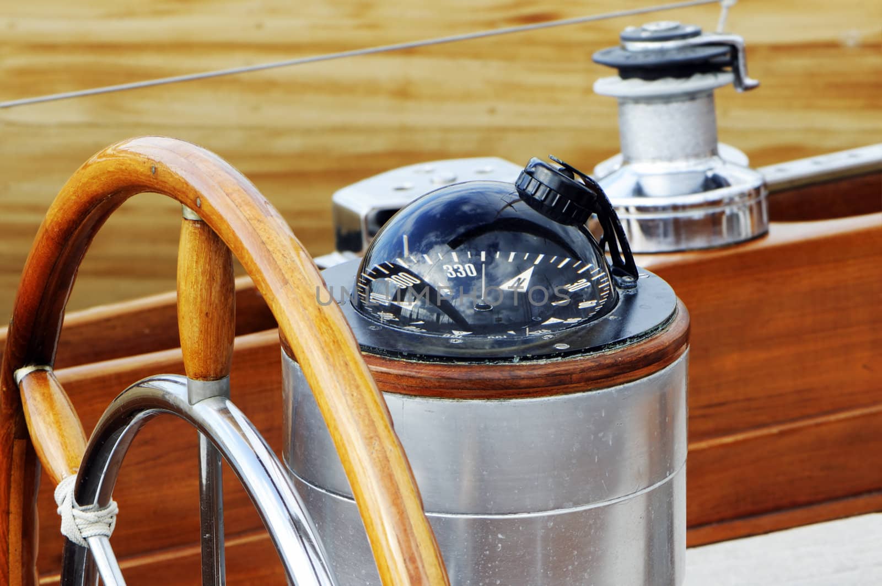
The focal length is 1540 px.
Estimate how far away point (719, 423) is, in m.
1.40
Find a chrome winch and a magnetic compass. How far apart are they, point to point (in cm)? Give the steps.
Chrome winch: pixel (678, 141), depth: about 138.7 cm
Magnetic compass: pixel (500, 272), depth: about 83.1 cm
Offset in the image plane: about 22.1 cm
Depth offset = 138.7 - 83.1 = 55.6 cm
Total distance = sqrt(offset in the image plane^2 + depth offset^2) = sqrt(22.1^2 + 55.6^2) = 59.8 cm
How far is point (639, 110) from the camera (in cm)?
140.0
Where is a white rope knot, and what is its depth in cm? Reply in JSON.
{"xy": [83, 515], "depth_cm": 85.2}
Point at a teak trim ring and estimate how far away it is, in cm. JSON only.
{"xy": [533, 371], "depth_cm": 78.0}
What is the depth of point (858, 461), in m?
1.44
